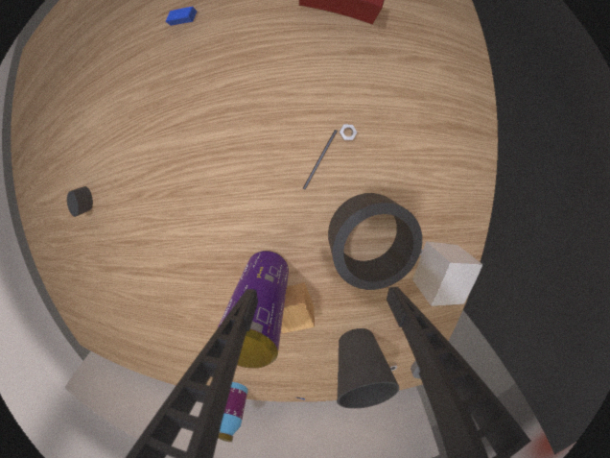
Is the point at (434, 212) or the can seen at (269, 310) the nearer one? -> The can seen at (269, 310) is the nearer one.
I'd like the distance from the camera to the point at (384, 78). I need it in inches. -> 7.4 in.
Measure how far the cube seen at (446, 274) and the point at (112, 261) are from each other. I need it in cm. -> 51.0 cm
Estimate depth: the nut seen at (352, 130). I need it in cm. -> Looks like 20.4 cm.
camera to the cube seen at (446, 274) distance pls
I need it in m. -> About 0.203 m from the camera.
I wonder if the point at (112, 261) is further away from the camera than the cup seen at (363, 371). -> Yes.
